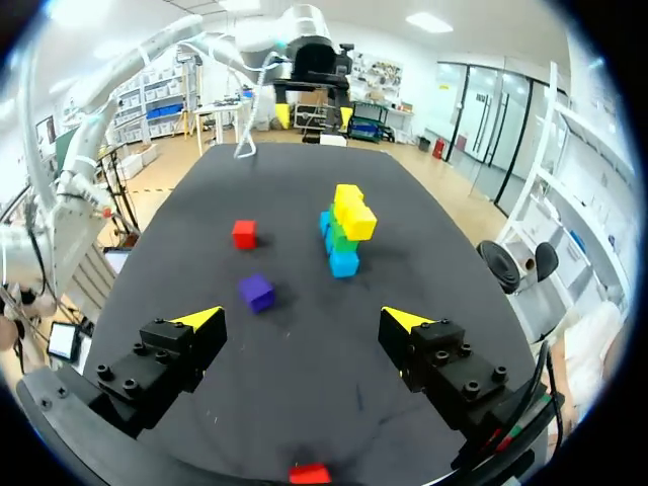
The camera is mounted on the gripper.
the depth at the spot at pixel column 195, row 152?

Approximately 2.69 m

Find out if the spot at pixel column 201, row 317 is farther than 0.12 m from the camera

No

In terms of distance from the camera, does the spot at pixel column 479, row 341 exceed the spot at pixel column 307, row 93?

No

